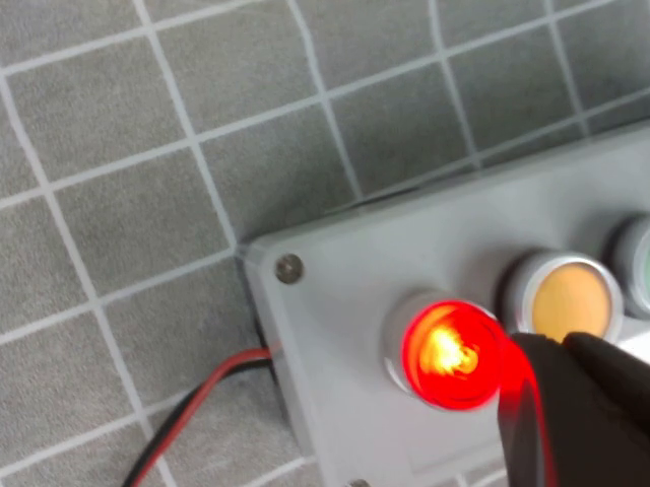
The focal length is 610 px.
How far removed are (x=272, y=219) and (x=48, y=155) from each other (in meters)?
0.073

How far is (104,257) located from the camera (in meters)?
0.199

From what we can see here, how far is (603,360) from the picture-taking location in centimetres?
10.3

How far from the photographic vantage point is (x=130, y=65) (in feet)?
0.657

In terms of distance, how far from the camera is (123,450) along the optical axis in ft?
0.658

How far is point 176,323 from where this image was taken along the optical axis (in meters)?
0.204

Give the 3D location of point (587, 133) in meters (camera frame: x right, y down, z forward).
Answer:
(0.102, -0.045, 0.235)

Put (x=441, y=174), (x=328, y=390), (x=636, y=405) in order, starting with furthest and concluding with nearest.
(x=441, y=174) → (x=328, y=390) → (x=636, y=405)

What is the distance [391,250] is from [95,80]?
4.54 inches

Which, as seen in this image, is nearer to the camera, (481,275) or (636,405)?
(636,405)

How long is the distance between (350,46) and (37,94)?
10.4 cm

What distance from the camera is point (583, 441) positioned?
0.261ft

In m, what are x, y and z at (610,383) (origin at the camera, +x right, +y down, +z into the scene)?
(0.045, 0.020, 0.096)

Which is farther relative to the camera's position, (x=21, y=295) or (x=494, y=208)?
(x=21, y=295)

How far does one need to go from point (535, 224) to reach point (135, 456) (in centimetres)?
14.3

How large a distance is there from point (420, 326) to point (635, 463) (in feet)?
0.210

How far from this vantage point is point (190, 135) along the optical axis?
8.04 inches

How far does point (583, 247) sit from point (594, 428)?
0.279ft

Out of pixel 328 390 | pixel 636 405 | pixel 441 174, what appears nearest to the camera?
pixel 636 405

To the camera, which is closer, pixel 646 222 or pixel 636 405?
pixel 636 405

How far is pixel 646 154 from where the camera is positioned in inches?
6.43

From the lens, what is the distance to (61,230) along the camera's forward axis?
0.643 ft

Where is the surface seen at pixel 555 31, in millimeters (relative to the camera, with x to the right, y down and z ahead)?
(88, -82, 232)
